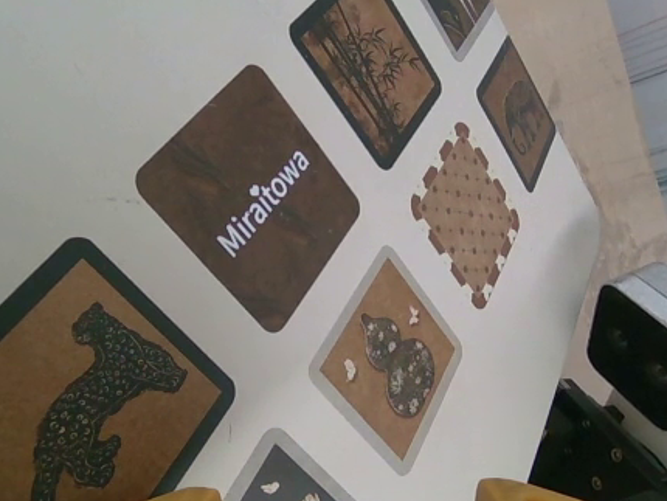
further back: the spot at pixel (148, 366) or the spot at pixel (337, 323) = The spot at pixel (337, 323)
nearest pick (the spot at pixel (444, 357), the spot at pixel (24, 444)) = The spot at pixel (24, 444)
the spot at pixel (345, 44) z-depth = 5.5 inches
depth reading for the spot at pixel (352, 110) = 5.5 inches
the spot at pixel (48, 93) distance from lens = 3.6 inches
